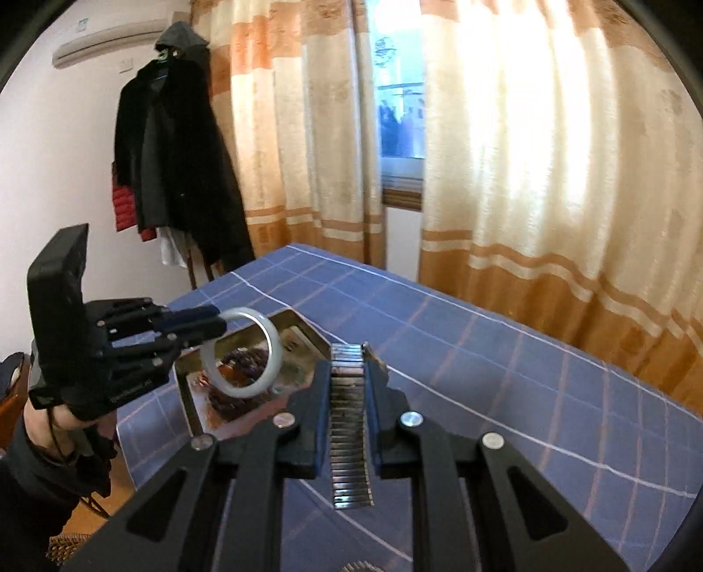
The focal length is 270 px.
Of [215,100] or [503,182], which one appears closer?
[503,182]

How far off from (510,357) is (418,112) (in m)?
1.358

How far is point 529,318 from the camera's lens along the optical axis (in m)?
0.679

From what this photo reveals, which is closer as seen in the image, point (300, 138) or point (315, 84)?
point (315, 84)

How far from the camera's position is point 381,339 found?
1.310ft

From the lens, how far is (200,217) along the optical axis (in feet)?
3.162

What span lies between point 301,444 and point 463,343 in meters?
0.363

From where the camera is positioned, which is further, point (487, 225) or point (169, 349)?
point (487, 225)

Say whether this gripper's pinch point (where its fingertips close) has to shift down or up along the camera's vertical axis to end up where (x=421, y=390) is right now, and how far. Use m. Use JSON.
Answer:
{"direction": "down", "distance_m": 0.077}

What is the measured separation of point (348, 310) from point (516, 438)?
0.332 metres

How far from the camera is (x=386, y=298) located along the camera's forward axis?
0.482 metres

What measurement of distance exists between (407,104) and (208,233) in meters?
1.214

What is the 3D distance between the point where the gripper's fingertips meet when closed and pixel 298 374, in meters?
0.236

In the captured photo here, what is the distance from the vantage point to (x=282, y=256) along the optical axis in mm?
679

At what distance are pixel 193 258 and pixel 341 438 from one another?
152.0cm

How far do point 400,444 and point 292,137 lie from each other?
1089 mm

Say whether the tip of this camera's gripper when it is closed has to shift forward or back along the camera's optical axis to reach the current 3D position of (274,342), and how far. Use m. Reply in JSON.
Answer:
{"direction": "forward", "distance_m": 0.089}

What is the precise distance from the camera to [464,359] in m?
0.349

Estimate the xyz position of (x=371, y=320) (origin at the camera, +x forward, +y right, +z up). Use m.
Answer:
(0.437, 0.046, -0.033)

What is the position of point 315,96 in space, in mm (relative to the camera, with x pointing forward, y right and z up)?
(680, -89, 651)

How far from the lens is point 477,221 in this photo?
616mm

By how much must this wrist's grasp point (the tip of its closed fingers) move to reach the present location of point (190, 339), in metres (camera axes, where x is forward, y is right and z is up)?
(0.053, -0.118, 0.007)

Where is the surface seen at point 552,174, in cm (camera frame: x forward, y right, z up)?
(44.5, 50.2, 30.2)

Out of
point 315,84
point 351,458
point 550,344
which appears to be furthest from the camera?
point 315,84

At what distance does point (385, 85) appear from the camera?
1130mm

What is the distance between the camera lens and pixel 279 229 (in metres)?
1.204

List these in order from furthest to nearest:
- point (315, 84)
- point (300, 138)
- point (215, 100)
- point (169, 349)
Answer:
point (215, 100) → point (300, 138) → point (315, 84) → point (169, 349)
